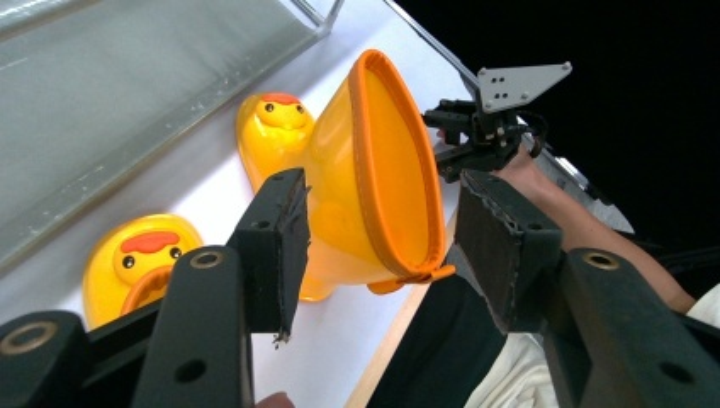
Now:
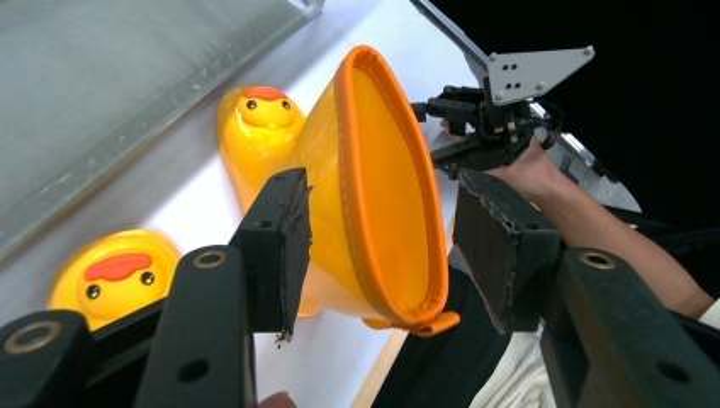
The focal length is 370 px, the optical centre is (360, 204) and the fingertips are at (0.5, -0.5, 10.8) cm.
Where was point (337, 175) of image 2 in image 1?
[351, 162]
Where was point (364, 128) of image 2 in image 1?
[372, 119]
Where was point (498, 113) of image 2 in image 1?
[488, 120]
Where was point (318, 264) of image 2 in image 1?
[331, 245]
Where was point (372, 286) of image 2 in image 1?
[386, 251]
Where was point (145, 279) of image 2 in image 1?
[173, 254]
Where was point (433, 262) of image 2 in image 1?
[432, 228]
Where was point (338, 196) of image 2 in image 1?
[353, 179]
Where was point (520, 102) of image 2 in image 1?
[507, 110]
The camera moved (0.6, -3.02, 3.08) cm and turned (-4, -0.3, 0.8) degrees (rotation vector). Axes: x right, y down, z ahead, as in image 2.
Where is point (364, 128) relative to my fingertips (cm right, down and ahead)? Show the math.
Same point in image 1: (372, 119)
Lens distortion: small
Corrected for the turn = (372, 119) rotated by (4, 0.3, -0.8) degrees = (373, 91)
Shift in y = 91 - 128 = -37 px
Pixels from centre = 91 - 204 = -113 px
Depth = (focal length * move down - pixels from centre * move ahead) / shift = (370 * (-3.02) - (-113) * 3.08) / (-37) = (-1117.4 - (-348.04)) / (-37) = -769.36 / (-37) = 20.8 cm
Right of the camera = (x - centre x) * depth / focal length = (364 - 360) * 20.8 / 370 = 0.2 cm
Down from the camera = (y - centre y) * depth / focal length = (128 - 204) * 20.8 / 370 = -4.3 cm
From the fingertips = (right, down, depth) - fingertips = (0.2, -4.3, 20.8) - (0.5, -0.5, 10.8) = (-0.3, -3.8, 10.0) cm
Between the fingers? no
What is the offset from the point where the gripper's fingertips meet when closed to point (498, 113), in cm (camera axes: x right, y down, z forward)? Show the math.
Same point in image 1: (488, 120)
Lens distortion: small
Corrected for the turn = (488, 120) rotated by (4, 0.3, -0.8) degrees = (491, 90)
Shift in y = 90 - 113 = -23 px
Pixels from centre = 90 - 204 = -114 px
Depth = (focal length * move down - pixels from centre * move ahead) / shift = (370 * (-3.02) - (-114) * 3.08) / (-23) = (-1117.4 - (-351.12)) / (-23) = -766.28 / (-23) = 33.3 cm
Right of the camera = (x - centre x) * depth / focal length = (498 - 360) * 33.3 / 370 = 12.4 cm
Down from the camera = (y - centre y) * depth / focal length = (113 - 204) * 33.3 / 370 = -8.2 cm
From the fingertips = (right, down, depth) - fingertips = (12.4, -8.2, 33.3) - (0.5, -0.5, 10.8) = (11.9, -7.7, 22.5) cm
Between the fingers? no
